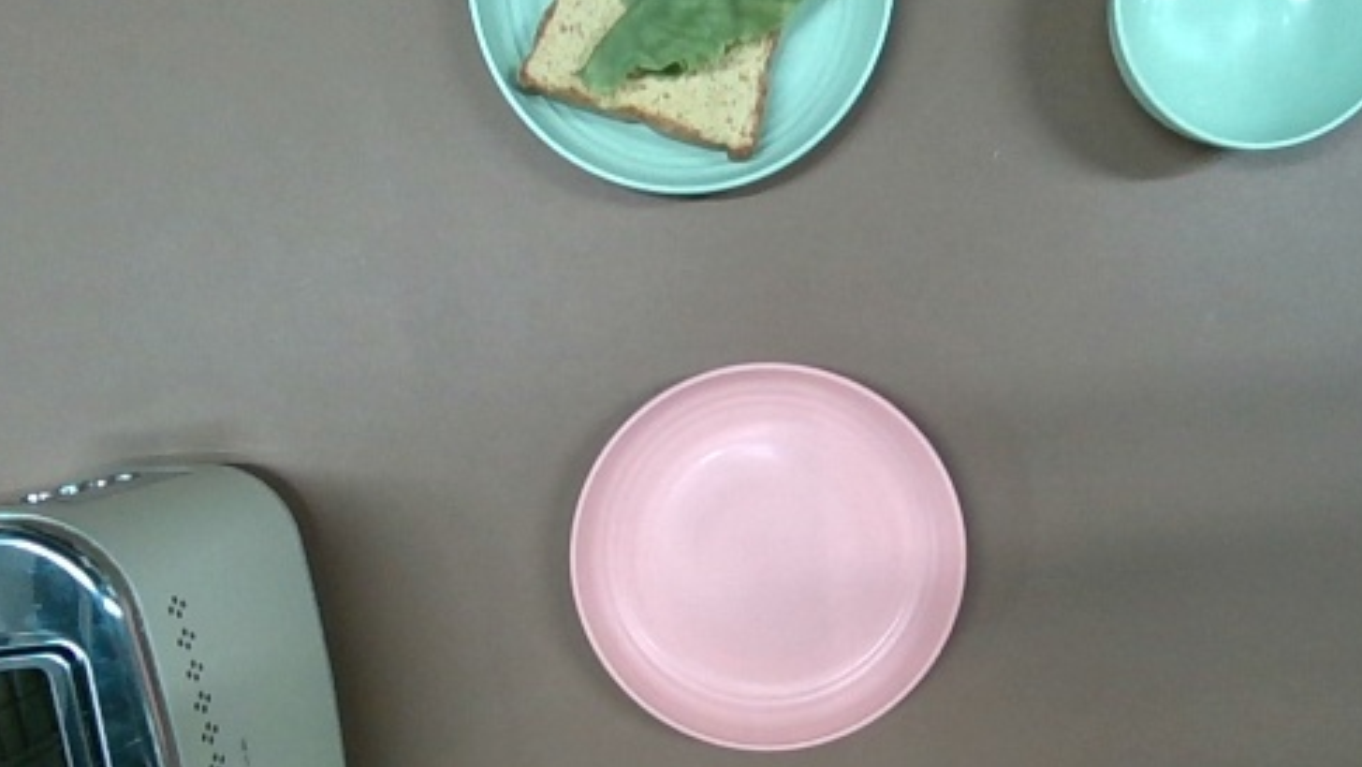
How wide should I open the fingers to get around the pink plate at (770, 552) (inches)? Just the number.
8
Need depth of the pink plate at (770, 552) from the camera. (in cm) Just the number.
57
